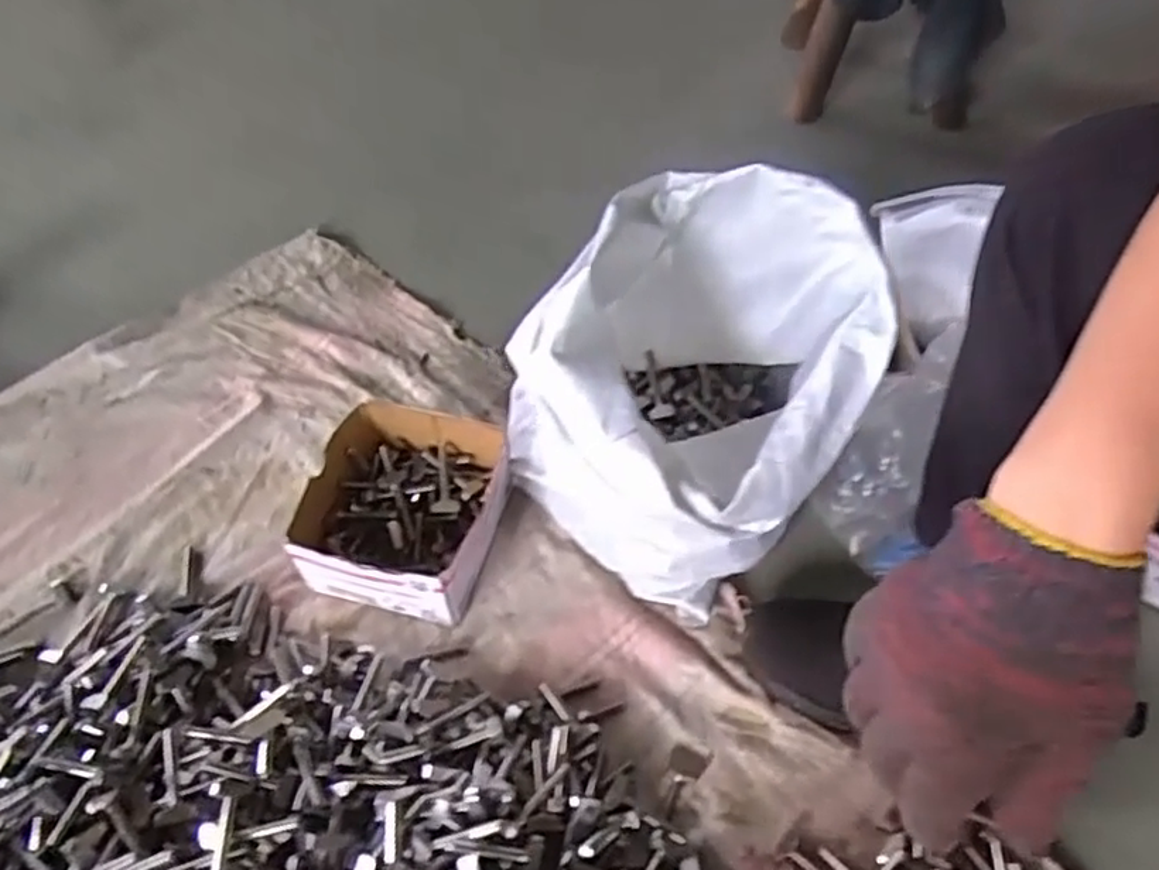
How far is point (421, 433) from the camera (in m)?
0.642
